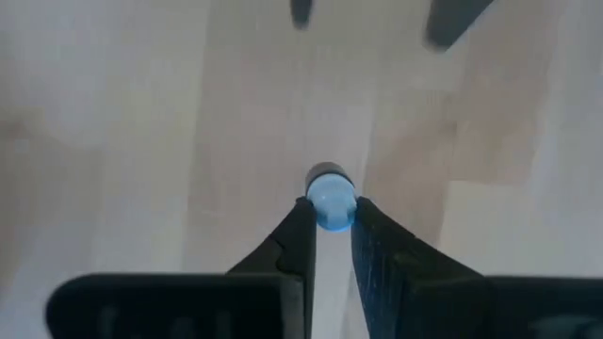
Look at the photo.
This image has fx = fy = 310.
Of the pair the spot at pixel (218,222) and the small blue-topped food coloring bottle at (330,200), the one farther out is the spot at pixel (218,222).
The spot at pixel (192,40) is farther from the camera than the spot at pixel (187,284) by 113mm.
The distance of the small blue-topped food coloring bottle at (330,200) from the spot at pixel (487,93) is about 116mm.
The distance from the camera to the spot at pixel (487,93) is 160mm.
